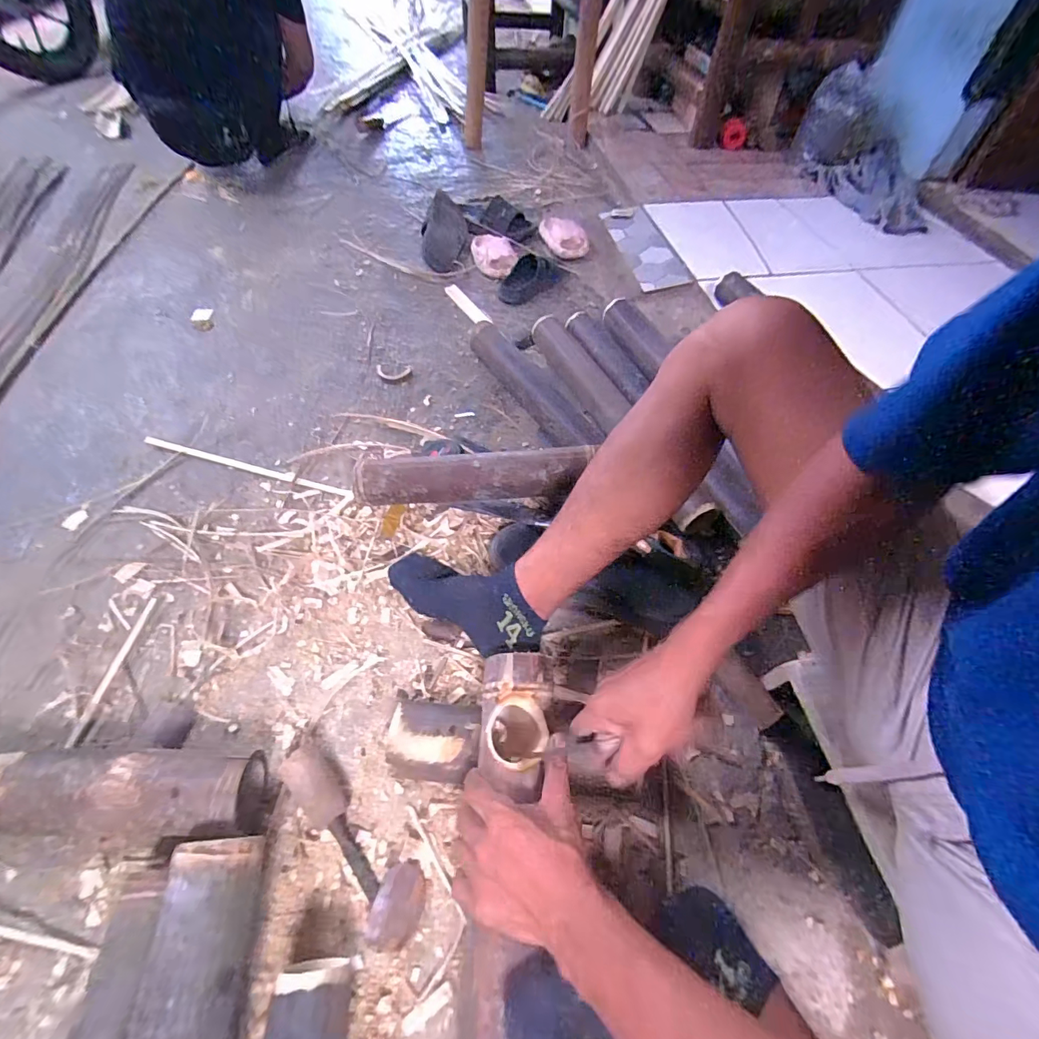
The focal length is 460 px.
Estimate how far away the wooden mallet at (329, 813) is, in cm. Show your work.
Edges: (304, 737), (410, 936)
Actual span ≈ 23.4 cm
Span in the image = √((410 - 304)² + (936 - 737)²) = 225 px
Distance from the camera = focal length · actual span / span in the image = 460 · 23.4 / 225 = 47.8 cm
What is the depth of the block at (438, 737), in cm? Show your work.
Edges: (384, 742), (478, 742)
Actual span ≈ 10.8 cm
Span in the image = 478 - 384 = 94 px
Distance from the camera = focal length · actual span / span in the image = 460 · 10.8 / 94 = 52.9 cm
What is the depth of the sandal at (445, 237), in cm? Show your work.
Edges: (455, 202), (434, 272)
Actual span ≈ 18.3 cm
Span in the image = √((455 - 434)² + (272 - 202)²) = 73 px
Distance from the camera = focal length · actual span / span in the image = 460 · 18.3 / 73 = 115.3 cm
